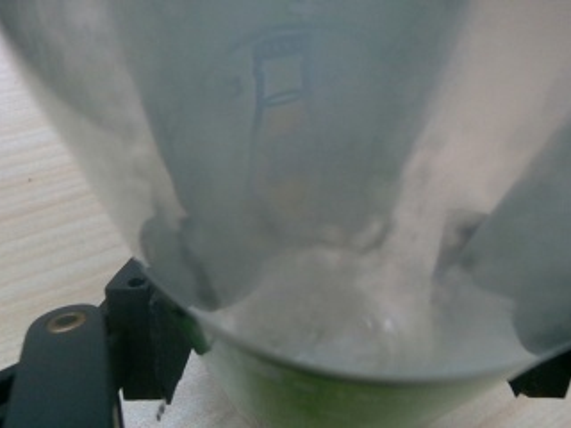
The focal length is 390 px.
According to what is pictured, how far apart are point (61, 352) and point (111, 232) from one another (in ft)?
0.340

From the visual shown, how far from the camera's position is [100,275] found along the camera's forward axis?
0.478ft

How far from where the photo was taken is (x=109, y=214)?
6.40 inches

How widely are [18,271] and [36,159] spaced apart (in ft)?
0.192

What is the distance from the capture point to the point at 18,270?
5.74 inches

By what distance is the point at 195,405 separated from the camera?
0.115 m

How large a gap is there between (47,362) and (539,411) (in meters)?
0.116

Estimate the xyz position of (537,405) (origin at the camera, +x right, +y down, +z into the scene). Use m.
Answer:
(0.068, 0.052, 0.102)

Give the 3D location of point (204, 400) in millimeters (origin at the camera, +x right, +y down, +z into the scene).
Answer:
(-25, 56, 117)

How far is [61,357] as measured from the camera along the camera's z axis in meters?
0.058

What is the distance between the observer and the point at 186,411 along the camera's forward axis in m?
0.113

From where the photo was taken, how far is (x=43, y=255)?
15.0 centimetres

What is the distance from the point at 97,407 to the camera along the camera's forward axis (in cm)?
5.0

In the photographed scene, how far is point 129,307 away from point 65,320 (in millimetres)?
10

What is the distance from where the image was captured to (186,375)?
0.111 meters

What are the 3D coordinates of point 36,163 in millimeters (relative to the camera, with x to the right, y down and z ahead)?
(-113, -23, 177)
